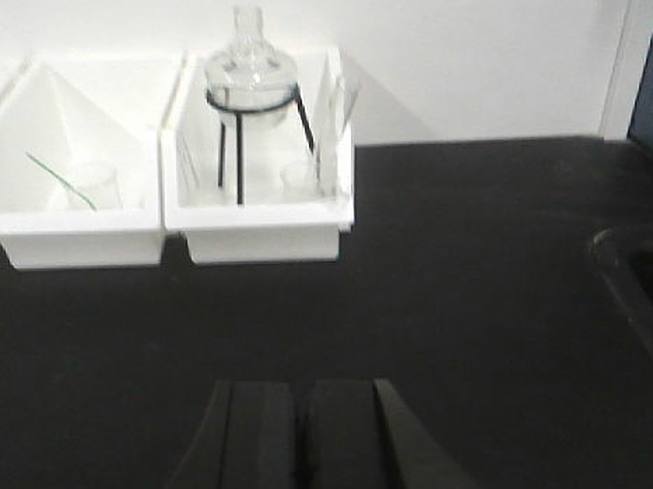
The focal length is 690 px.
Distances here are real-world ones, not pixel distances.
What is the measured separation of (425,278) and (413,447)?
0.494 m

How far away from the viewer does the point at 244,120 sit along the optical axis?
1.863 ft

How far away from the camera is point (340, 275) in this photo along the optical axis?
58.8 cm

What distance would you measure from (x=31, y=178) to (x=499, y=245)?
1.419 ft

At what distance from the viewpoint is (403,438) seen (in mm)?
99

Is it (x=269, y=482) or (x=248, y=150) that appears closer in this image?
(x=269, y=482)

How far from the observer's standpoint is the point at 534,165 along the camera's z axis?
2.396 ft

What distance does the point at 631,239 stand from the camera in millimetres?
624

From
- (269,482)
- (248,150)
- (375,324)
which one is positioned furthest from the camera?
(248,150)

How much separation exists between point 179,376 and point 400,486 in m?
0.431

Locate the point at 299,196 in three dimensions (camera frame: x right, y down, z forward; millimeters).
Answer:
(-25, -45, 638)

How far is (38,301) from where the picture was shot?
22.38 inches

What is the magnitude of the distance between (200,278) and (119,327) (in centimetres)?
8.2

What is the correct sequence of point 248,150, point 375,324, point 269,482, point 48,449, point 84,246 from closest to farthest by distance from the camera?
point 269,482
point 48,449
point 375,324
point 84,246
point 248,150

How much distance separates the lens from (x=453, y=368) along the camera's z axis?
50.0cm

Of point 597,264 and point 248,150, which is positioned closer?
point 597,264

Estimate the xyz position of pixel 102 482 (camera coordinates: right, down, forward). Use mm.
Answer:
(-139, 148, 425)

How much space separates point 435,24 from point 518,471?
1.480ft

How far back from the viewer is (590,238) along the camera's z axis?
627mm

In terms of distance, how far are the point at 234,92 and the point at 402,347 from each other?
0.246 metres

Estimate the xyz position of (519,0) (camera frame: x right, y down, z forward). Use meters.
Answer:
(0.189, -0.240, 0.690)

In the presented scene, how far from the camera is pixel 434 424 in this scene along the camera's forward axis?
0.460 metres
